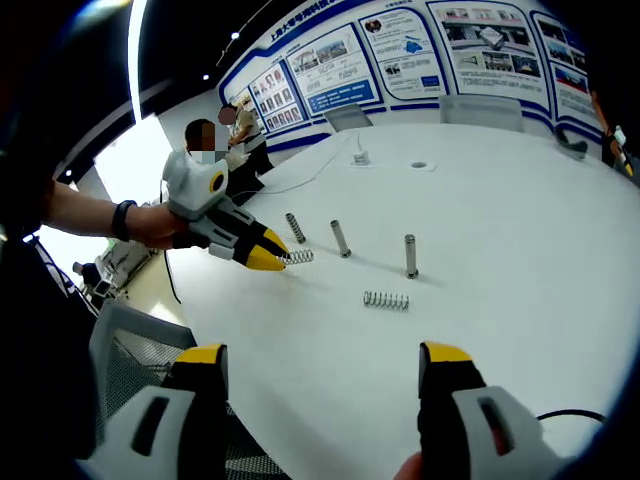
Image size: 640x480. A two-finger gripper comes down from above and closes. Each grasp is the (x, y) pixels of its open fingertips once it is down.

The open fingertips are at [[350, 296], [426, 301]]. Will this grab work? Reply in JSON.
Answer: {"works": true}

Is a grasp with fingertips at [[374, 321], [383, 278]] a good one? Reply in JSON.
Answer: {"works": true}

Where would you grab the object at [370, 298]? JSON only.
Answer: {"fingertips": [[384, 309], [389, 286]]}

